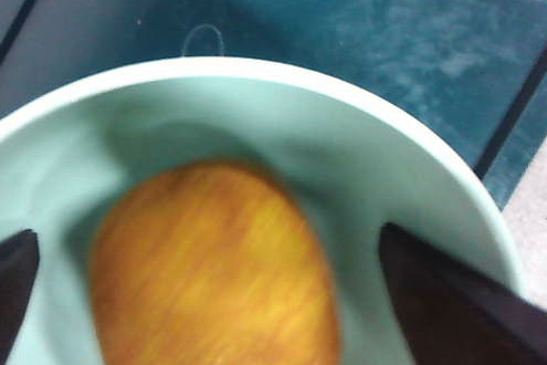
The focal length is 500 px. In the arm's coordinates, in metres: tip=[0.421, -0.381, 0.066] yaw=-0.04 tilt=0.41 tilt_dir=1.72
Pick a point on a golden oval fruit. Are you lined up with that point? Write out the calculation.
Golden oval fruit: pixel (214, 279)
Spot straight below the gripper: (215, 240)
Error right in the picture ~ 0.001 m
Error up in the picture ~ -0.005 m
Picture right, in the arm's axes = (cos(yaw), sin(yaw)) = (cos(-0.04), sin(-0.04)) = (0.999, -0.040)
Picture up, in the arm's axes = (-sin(yaw), cos(yaw)) = (0.040, 0.999)
Move = error right * picture right + error up * picture up = 0.001 * (0.999, -0.040) + (-0.005) * (0.040, 0.999) = (0.001, -0.005) m
New position = tip + move = (0.421, -0.381) + (0.001, -0.005) = (0.422, -0.386) m
Length of the move = sqrt(0.001**2 + (-0.005)**2) = 0.005 m
Lined up (within 0.02 m)? 0.005 < 0.02, so yes
